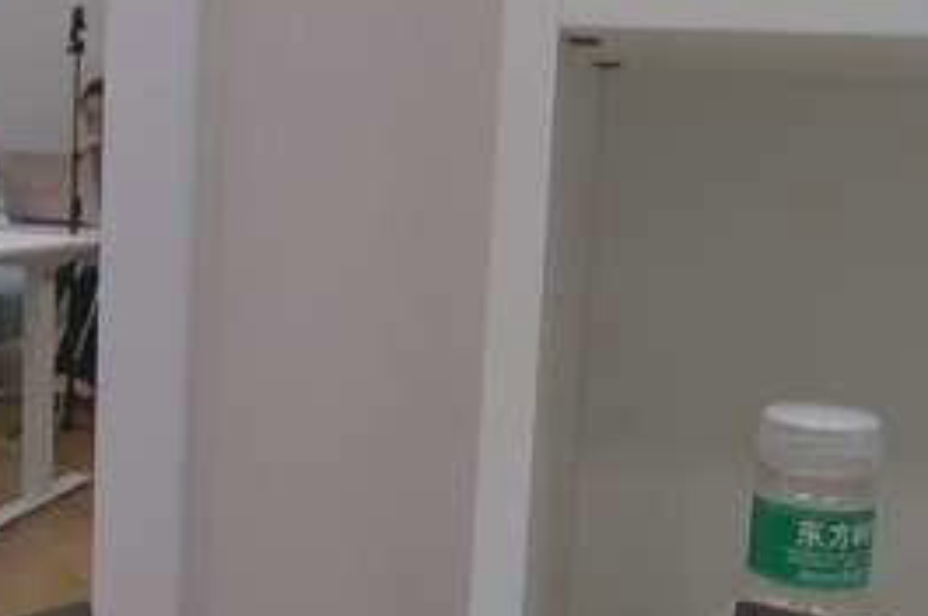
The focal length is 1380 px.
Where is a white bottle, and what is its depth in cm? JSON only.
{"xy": [810, 540], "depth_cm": 45.7}
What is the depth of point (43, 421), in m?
3.820
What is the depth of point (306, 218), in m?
0.734
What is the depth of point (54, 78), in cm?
652.3
